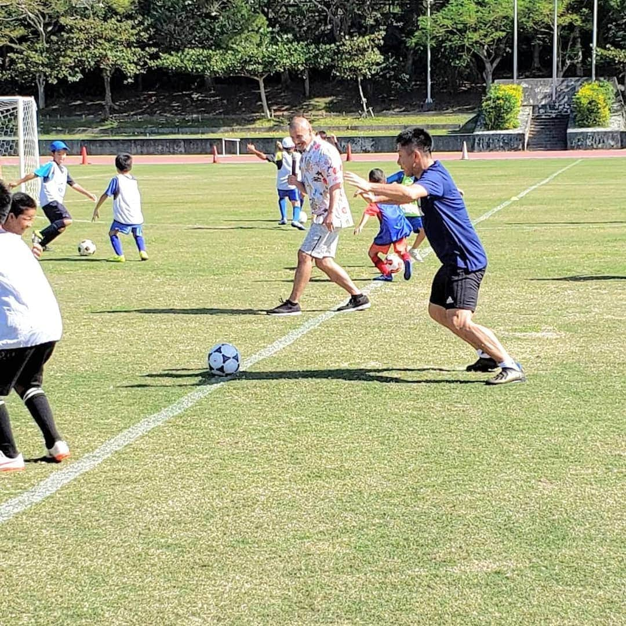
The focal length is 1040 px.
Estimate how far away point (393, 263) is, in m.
12.828
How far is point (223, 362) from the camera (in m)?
7.988
